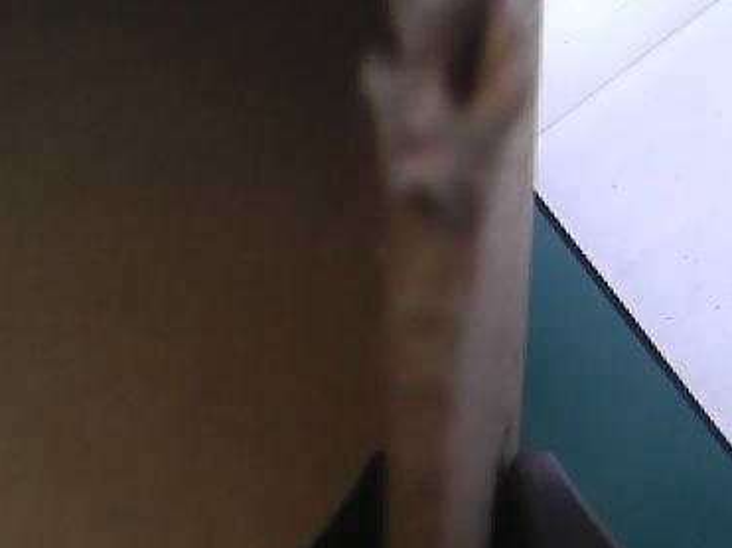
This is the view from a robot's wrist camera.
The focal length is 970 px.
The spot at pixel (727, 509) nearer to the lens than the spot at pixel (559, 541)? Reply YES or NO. NO
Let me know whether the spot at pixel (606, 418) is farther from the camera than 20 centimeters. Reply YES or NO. YES
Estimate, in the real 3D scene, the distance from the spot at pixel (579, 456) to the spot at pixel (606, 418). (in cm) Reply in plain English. 1.4 centimeters
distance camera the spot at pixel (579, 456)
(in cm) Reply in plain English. Roughly 28.0 centimeters.
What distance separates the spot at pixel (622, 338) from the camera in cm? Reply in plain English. Looks like 28.0 centimeters.
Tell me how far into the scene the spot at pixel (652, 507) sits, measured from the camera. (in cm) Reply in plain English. It's about 27.9 centimeters away.
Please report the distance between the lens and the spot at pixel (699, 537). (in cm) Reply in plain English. About 27.9 centimeters from the camera.
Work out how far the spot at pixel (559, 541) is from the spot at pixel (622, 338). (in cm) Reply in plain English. Best guess: 19.5 centimeters.
